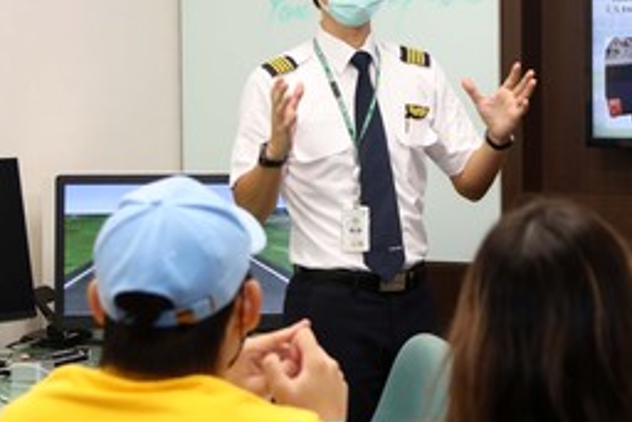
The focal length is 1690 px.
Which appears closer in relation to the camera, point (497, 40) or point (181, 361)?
point (181, 361)

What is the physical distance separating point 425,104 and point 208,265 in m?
2.13

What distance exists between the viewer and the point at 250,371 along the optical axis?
2.43 meters

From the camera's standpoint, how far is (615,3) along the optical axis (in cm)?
456

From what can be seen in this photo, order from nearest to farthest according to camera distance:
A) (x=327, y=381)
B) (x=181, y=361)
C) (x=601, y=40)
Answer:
1. (x=181, y=361)
2. (x=327, y=381)
3. (x=601, y=40)

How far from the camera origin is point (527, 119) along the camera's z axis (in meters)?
4.73

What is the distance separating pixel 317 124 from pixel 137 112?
110 cm

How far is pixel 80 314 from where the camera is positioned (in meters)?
4.26

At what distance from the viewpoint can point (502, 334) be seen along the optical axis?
5.60ft

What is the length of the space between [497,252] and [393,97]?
7.64ft

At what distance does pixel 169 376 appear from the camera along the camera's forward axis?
1992mm

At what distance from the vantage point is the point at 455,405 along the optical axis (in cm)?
173

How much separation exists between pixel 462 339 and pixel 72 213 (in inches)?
104

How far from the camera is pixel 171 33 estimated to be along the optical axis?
16.7 feet

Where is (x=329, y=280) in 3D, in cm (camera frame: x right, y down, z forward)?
(3, 16, 390)

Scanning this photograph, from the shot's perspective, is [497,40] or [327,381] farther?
[497,40]

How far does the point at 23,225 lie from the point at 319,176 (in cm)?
73

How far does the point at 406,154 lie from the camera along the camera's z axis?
4.02 meters

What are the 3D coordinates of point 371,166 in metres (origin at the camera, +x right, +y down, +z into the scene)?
(0.13, -0.10, 3.94)

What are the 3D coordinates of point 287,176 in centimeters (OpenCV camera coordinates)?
(-7, -8, 400)

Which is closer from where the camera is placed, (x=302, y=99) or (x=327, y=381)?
(x=327, y=381)

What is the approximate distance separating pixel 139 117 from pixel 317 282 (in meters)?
1.24

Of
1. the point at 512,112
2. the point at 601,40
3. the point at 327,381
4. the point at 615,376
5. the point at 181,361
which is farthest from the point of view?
the point at 601,40
